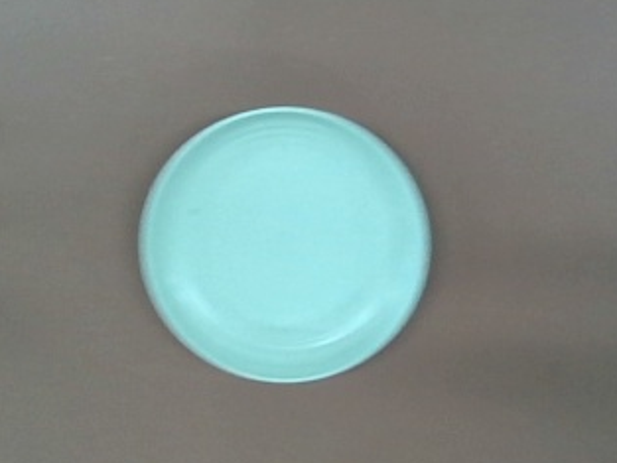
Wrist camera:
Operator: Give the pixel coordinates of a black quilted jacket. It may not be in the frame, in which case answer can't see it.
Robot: can't see it
